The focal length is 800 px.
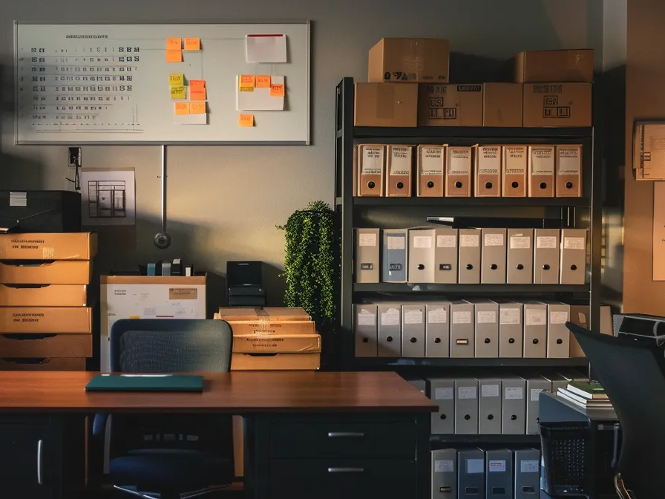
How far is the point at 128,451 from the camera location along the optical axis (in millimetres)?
2789

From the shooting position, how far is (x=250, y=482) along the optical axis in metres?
2.47

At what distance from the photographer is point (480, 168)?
391 centimetres

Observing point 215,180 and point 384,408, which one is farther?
point 215,180

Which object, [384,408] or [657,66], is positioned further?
[657,66]

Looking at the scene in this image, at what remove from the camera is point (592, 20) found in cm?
437

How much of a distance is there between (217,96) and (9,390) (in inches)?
84.0

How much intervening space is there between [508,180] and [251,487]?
211cm

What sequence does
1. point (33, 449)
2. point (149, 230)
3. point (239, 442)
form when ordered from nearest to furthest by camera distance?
point (33, 449)
point (239, 442)
point (149, 230)

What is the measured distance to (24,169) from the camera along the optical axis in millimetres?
4018

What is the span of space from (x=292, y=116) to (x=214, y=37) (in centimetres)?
57

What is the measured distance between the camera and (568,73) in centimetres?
396

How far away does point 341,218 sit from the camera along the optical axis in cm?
406

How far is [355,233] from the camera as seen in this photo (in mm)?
3918

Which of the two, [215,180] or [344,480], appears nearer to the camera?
[344,480]

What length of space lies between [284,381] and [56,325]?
143 cm

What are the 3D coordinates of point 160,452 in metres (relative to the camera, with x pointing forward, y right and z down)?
(2.76, -0.60, 0.72)

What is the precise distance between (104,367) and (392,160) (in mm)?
1695

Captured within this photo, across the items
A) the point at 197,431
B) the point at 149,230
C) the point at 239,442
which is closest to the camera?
the point at 197,431

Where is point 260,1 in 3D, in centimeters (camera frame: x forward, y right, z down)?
(417, -38, -130)

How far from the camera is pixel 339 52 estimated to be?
4.23m

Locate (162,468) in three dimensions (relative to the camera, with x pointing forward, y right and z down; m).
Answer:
(2.59, -0.56, 0.72)

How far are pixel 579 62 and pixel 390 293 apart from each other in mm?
1439
